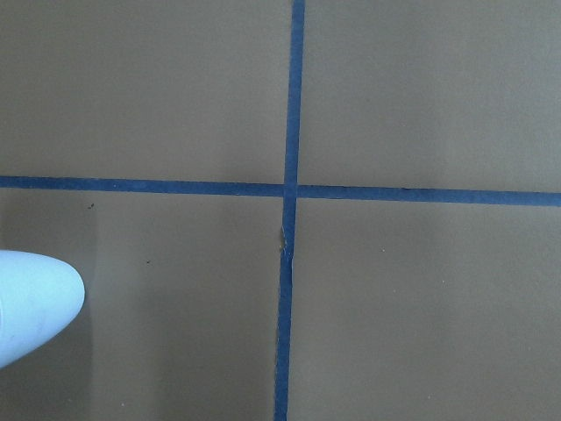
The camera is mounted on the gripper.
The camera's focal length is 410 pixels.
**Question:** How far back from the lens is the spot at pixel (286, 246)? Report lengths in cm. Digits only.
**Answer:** 31.5

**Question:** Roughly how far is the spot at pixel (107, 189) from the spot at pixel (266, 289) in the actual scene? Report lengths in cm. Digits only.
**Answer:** 15.1

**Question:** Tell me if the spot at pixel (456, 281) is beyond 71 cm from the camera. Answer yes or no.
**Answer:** No

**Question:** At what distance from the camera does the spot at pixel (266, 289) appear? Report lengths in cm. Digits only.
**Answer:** 31.4

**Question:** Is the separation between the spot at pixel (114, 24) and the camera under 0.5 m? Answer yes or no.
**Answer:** Yes

